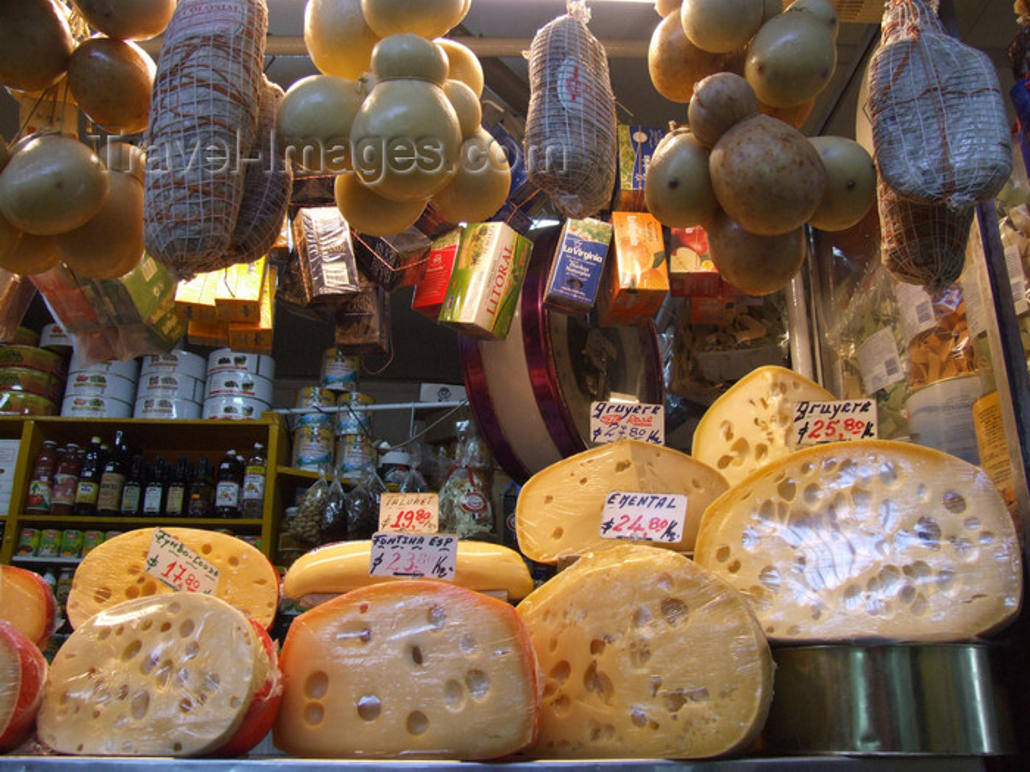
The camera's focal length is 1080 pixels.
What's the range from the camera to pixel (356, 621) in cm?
Approximately 99.4cm
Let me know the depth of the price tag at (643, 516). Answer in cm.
Approximately 122.1cm
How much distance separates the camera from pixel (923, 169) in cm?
Approximately 104.4cm
